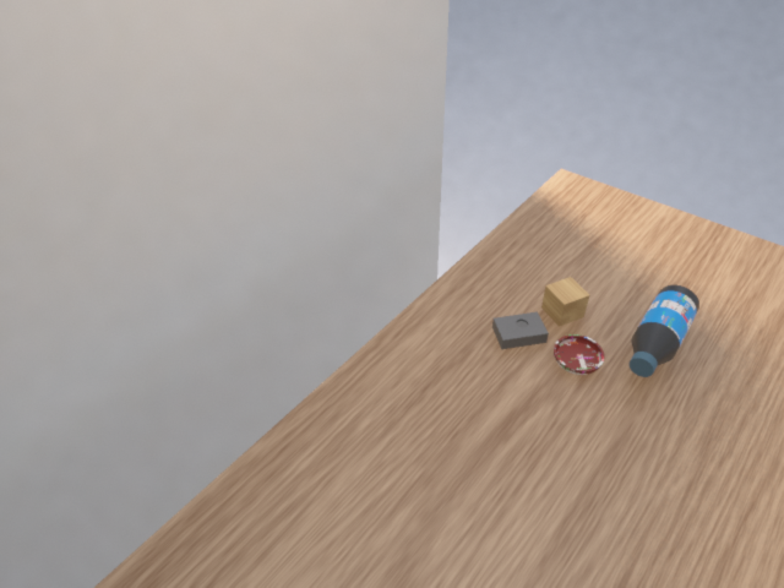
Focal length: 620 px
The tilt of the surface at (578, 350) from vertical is 90 deg.
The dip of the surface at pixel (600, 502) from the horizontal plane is 0 deg.
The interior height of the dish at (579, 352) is 9 mm.
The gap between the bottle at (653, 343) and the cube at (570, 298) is 72 mm.
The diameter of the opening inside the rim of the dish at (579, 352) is 58 mm.
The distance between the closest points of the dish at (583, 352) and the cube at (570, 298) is 28 mm.
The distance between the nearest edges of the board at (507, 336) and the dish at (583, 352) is 13 mm.
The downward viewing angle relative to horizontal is 43 deg.
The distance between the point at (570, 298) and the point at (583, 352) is 74 mm.
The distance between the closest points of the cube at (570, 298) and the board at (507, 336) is 22 mm.
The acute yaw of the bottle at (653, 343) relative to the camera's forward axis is 37 deg.
